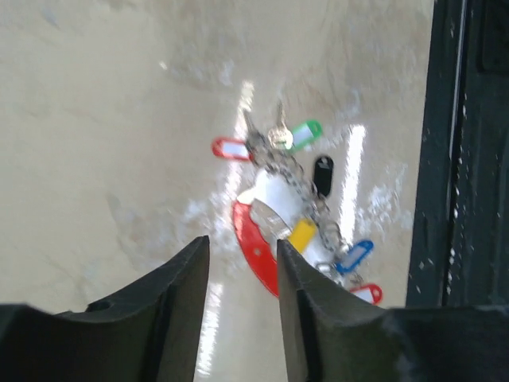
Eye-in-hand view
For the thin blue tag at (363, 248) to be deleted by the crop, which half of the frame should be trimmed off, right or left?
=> right
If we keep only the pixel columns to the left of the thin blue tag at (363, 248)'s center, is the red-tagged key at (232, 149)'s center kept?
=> yes
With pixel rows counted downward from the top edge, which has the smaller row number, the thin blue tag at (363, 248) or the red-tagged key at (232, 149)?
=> the red-tagged key
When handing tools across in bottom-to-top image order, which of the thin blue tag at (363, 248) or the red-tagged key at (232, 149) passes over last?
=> the red-tagged key
